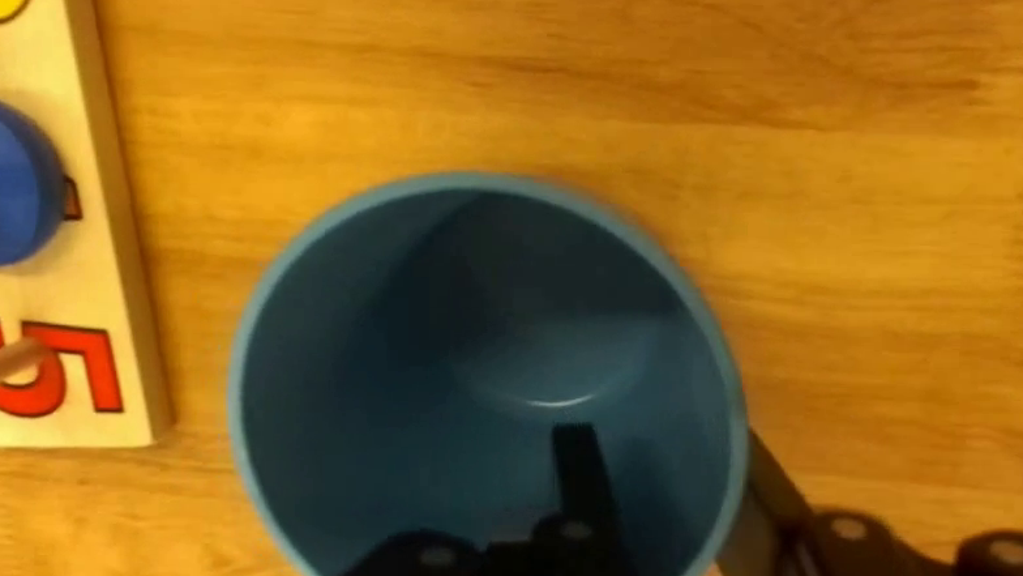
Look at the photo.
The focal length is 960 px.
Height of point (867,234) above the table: 0.0 cm
